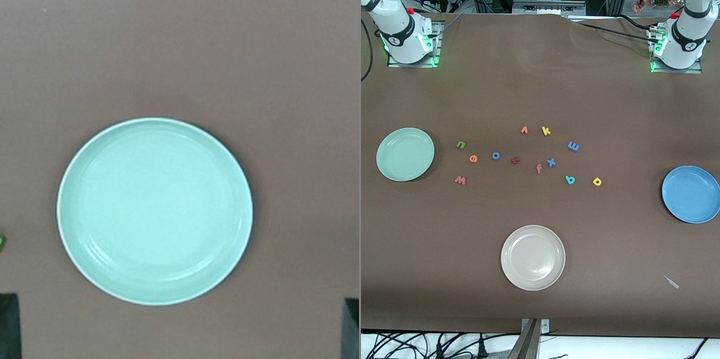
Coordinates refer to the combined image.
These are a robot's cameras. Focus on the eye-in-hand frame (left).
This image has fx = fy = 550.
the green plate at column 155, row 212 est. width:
20.0 cm
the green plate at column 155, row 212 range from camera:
57.8 cm
